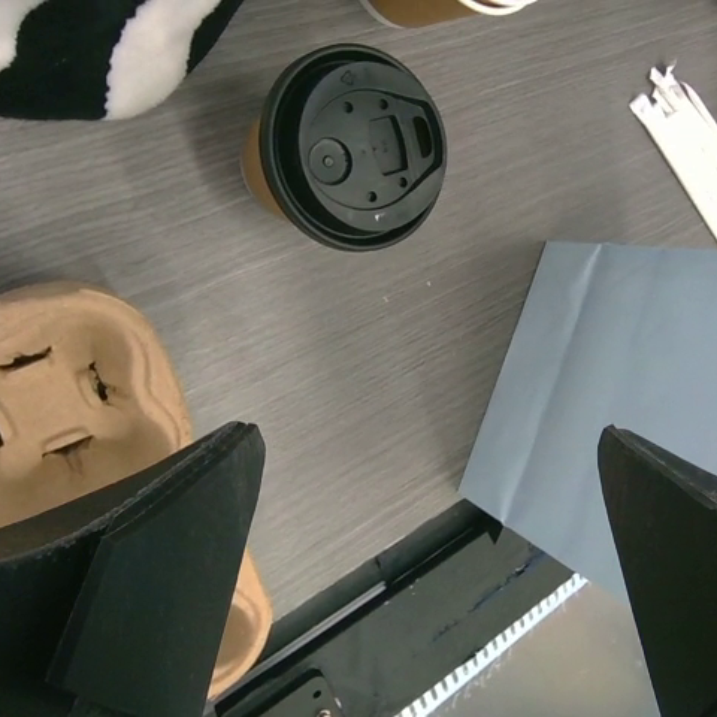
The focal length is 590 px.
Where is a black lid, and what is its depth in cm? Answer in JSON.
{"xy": [353, 130], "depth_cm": 24.8}
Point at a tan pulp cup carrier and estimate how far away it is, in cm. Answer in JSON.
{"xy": [73, 402], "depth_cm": 26.8}
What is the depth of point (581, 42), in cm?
43.6
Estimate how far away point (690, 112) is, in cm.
51.3
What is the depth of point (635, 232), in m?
0.51
